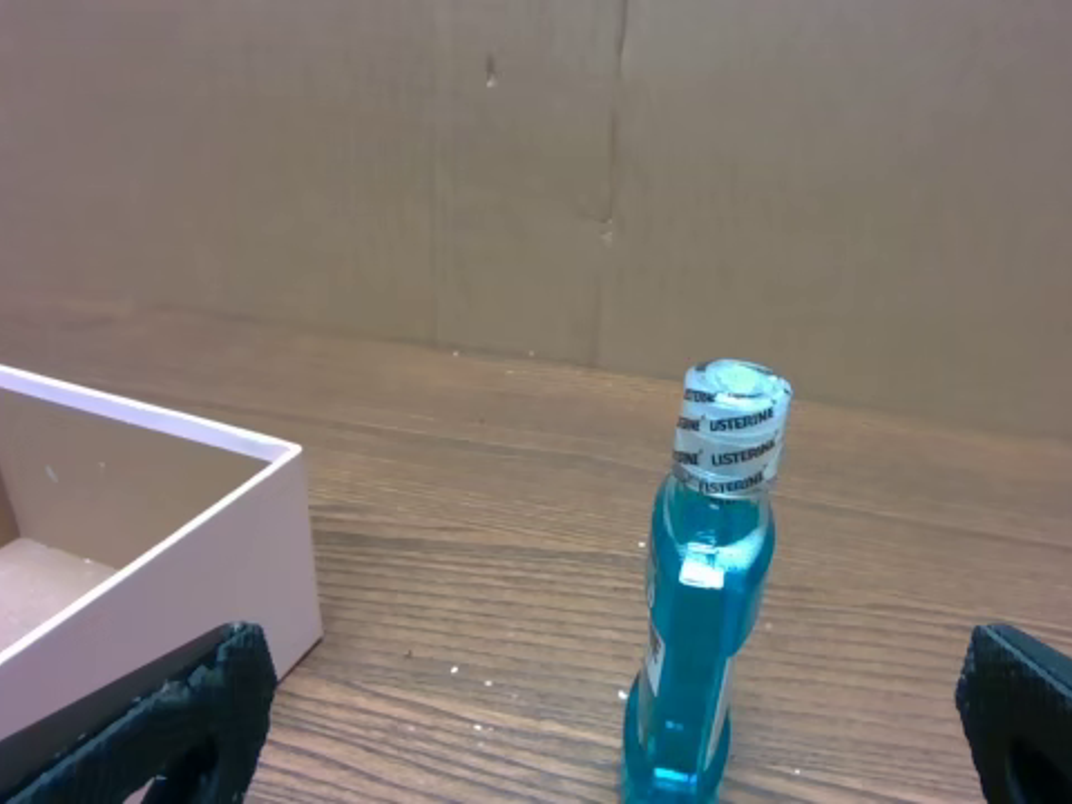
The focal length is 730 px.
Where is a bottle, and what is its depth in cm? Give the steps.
Location: (713, 525)
Edge pixels: (646, 576), (761, 591)
Size in pixels = √((761 − 646)² + (591 − 576)²) = 116 px
Physical size ≈ 3.3 cm
Depth = focal length × physical size ÷ size in pixels = 730 × 3.3 ÷ 116 = 20.8 cm
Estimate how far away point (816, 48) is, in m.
0.500
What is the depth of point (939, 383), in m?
0.586
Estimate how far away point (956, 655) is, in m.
0.360
